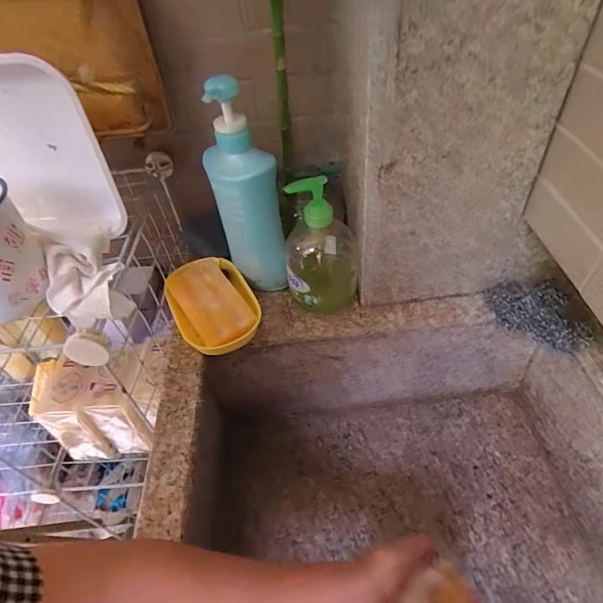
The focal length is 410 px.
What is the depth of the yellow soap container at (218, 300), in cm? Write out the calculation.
Edges: (191, 261), (235, 350)
Physical size ≈ 12.3 cm
Size in pixels = √((235 - 191)² + (350 - 261)²) = 99 px
Depth = focal length · physical size / size in pixels = 410 · 12.3 / 99 = 50.9 cm
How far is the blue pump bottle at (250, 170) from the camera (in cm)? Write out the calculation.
Edges: (212, 75), (277, 291)
Physical size ≈ 25.8 cm
Size in pixels = √((277 - 212)² + (291 - 75)²) = 226 px
Depth = focal length · physical size / size in pixels = 410 · 25.8 / 226 = 46.8 cm
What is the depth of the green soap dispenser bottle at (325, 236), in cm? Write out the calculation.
Edges: (320, 175), (324, 314)
Physical size ≈ 16.5 cm
Size in pixels = √((324 - 320)² + (314 - 175)²) = 139 px
Depth = focal length · physical size / size in pixels = 410 · 16.5 / 139 = 48.7 cm
